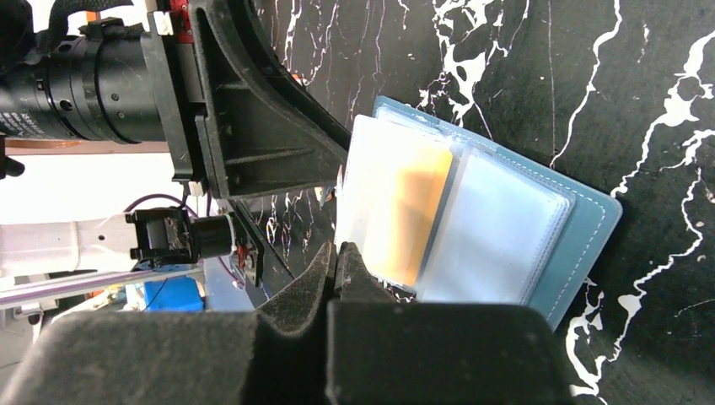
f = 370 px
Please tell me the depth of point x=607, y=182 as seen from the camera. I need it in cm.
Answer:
approximately 13.7cm
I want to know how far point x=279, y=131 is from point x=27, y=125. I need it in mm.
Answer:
approximately 131mm
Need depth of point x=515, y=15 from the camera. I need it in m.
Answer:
approximately 0.160m
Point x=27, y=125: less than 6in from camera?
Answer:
no
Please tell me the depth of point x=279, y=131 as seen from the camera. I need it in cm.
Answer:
approximately 19.8cm
